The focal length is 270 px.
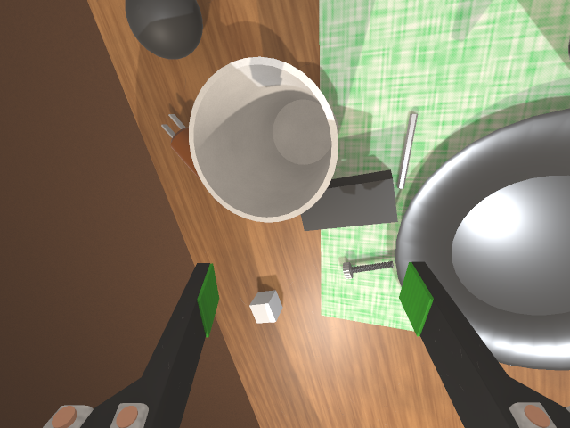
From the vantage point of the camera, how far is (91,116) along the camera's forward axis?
3.755ft

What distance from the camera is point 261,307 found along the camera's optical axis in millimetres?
269

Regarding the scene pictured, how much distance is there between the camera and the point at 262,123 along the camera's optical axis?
0.203 m

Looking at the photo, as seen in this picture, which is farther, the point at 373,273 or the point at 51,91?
the point at 51,91

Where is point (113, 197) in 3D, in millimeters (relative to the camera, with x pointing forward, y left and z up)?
(1268, 797, 77)

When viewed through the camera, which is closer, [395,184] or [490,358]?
[490,358]

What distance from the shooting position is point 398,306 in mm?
246

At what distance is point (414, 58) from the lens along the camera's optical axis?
0.591 ft

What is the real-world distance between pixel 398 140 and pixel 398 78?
4.1 centimetres

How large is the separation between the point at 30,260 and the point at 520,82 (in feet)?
7.514

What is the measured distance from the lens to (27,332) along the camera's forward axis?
2006 millimetres

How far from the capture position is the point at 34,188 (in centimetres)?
141.8

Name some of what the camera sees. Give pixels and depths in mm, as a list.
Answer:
- plate (502,238): 198 mm
- ball (166,26): 179 mm
- cup (264,139): 210 mm
- bolt (364,267): 233 mm
- block (354,202): 195 mm
- cube (266,307): 267 mm

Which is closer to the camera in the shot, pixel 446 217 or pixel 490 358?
pixel 490 358

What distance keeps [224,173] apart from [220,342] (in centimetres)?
143.4

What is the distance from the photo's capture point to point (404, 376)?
27.2 centimetres

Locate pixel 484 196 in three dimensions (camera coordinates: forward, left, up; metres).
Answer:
(0.191, -0.140, 0.012)

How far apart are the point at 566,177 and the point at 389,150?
0.109 metres
